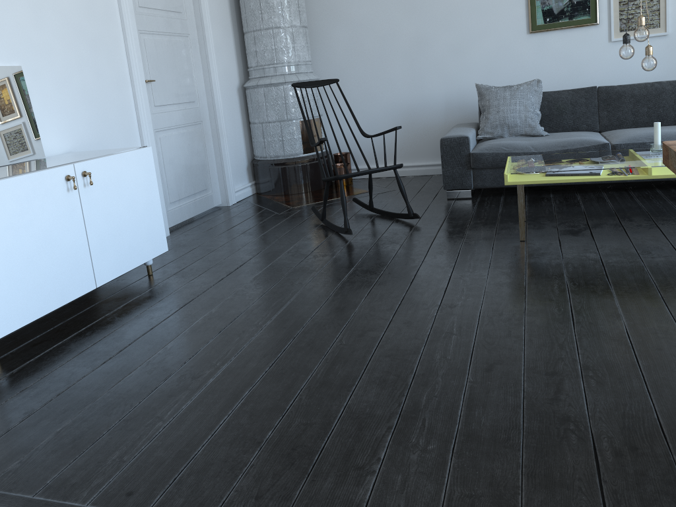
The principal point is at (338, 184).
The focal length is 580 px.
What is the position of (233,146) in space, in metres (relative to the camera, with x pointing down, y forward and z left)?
(-0.35, 5.31, 0.96)

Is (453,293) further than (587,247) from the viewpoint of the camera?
No

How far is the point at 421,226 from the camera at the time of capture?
3.76 m

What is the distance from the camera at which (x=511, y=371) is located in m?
1.88

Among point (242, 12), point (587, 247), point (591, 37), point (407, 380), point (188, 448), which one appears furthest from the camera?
point (242, 12)

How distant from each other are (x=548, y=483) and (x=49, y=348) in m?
2.03

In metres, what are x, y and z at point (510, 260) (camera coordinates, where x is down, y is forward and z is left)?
(0.38, 2.93, -0.87)

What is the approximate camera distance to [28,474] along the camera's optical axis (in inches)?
63.4

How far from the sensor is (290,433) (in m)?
1.67

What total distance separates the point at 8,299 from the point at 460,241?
2.27 m

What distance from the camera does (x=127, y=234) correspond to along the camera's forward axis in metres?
3.04

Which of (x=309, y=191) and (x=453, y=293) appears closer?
(x=453, y=293)

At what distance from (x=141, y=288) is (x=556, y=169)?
788cm

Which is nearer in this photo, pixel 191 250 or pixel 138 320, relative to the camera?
pixel 138 320

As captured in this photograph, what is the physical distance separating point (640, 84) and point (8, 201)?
4.44m

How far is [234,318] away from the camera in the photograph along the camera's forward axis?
257cm

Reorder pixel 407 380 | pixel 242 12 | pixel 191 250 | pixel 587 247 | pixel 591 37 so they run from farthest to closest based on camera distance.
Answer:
pixel 242 12
pixel 591 37
pixel 191 250
pixel 587 247
pixel 407 380

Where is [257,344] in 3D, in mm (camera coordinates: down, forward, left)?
(629, 2275, 316)

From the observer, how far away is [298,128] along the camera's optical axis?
531 cm

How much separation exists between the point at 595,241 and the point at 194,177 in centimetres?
308

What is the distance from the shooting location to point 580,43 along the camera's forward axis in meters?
5.00

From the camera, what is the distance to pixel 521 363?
1.92 meters

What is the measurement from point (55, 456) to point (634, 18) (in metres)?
5.05
